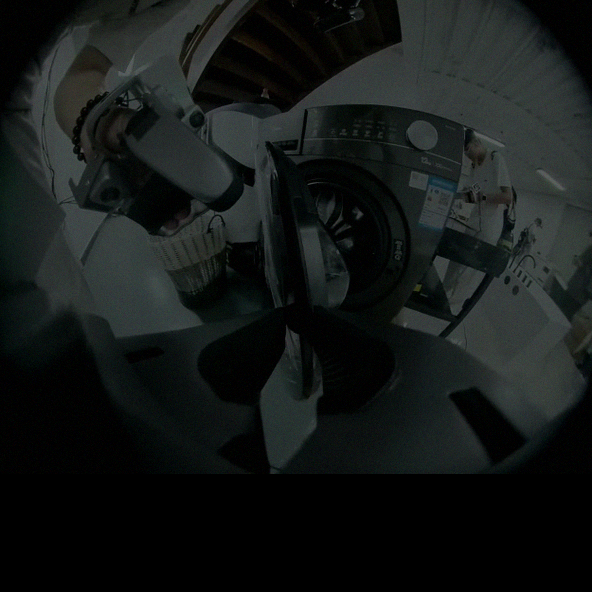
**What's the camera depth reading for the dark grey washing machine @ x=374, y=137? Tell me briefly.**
25.6 centimetres, roughly.

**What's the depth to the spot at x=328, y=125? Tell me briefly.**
Maybe 30.0 centimetres.

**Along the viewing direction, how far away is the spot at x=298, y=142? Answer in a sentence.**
It's roughly 35.8 centimetres from the lens.

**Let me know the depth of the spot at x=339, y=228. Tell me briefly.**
About 42.1 centimetres from the camera.

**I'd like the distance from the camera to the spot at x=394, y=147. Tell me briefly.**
Roughly 24.2 centimetres from the viewpoint.

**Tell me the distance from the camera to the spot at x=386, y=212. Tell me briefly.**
Somewhere near 30.1 centimetres.

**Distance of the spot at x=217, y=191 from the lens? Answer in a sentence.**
It's roughly 6.5 centimetres from the lens.

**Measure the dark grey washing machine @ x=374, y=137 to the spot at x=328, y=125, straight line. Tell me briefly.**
About 11.9 centimetres, straight-line.

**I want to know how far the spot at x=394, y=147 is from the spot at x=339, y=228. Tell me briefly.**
Approximately 25.9 centimetres.

